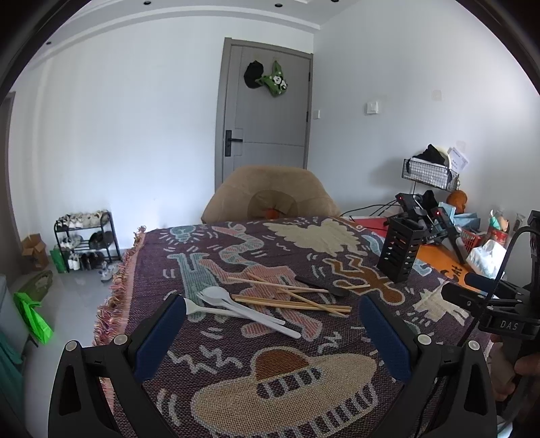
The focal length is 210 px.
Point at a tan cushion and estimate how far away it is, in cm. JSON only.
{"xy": [252, 190], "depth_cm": 83.6}
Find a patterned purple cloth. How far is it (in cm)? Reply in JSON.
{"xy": [231, 377], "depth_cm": 18.6}
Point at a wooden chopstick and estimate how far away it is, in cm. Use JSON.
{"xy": [299, 297], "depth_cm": 31.3}
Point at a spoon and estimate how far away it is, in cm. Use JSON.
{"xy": [214, 292], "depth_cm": 31.1}
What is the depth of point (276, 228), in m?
0.598
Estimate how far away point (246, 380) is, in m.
0.185
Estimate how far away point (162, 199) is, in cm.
155.9
